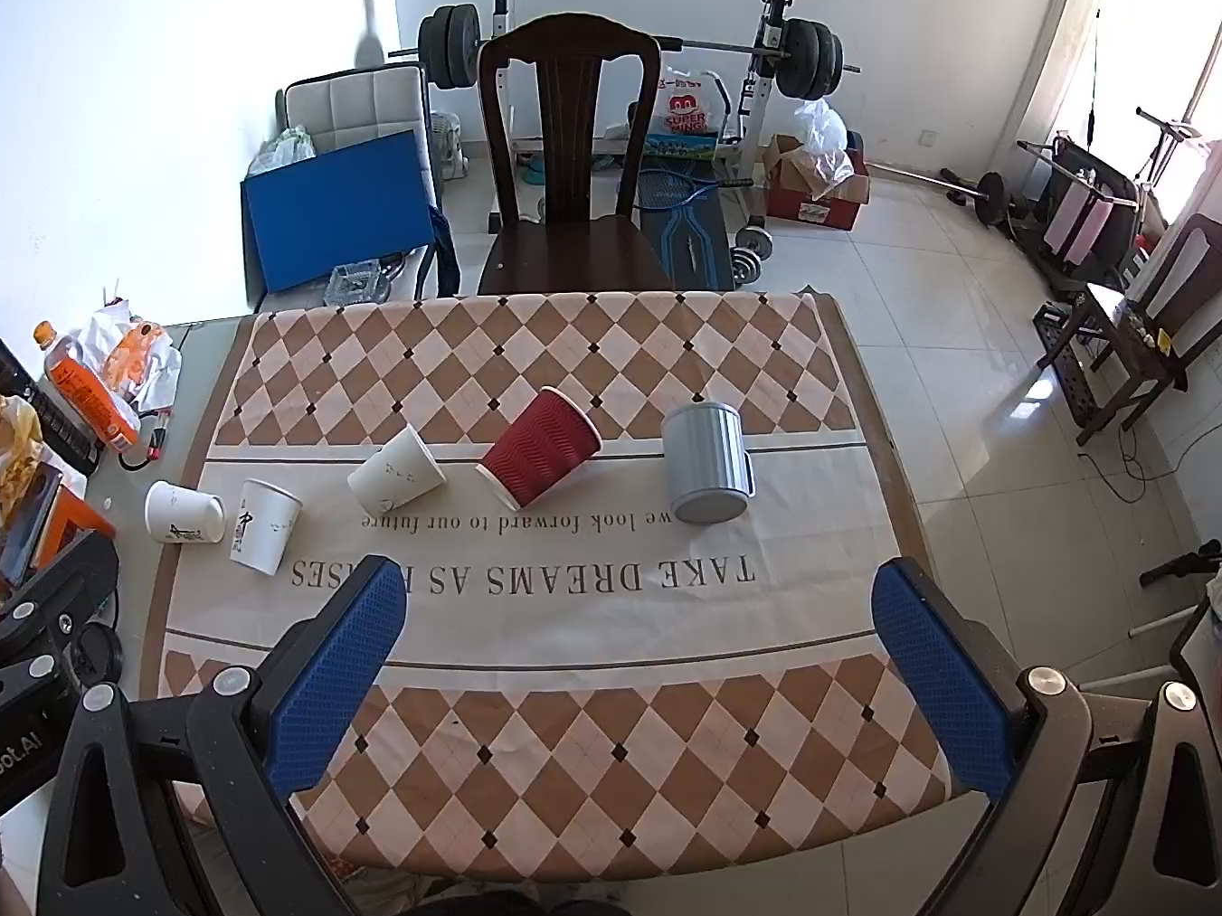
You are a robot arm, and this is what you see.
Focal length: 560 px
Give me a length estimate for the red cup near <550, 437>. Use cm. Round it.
12 cm
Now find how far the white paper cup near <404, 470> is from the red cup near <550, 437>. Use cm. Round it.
16 cm
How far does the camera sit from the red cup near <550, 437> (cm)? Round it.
56 cm
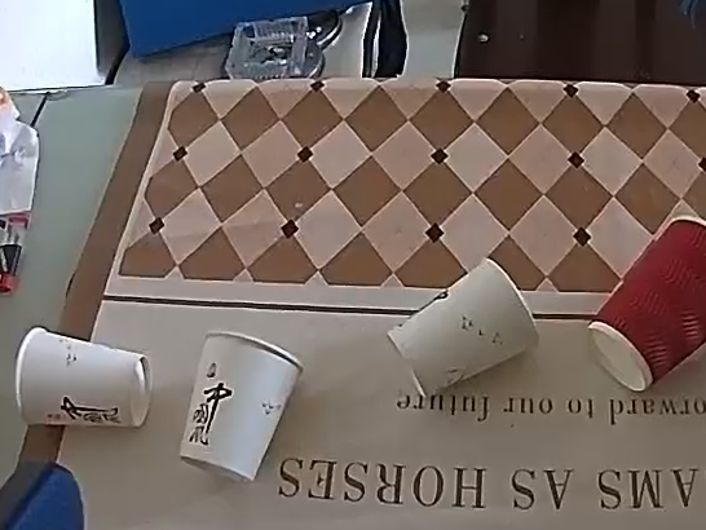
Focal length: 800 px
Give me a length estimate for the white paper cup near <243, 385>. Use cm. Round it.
9 cm
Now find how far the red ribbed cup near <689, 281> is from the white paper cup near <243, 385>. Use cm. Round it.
32 cm
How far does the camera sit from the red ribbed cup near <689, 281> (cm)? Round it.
54 cm
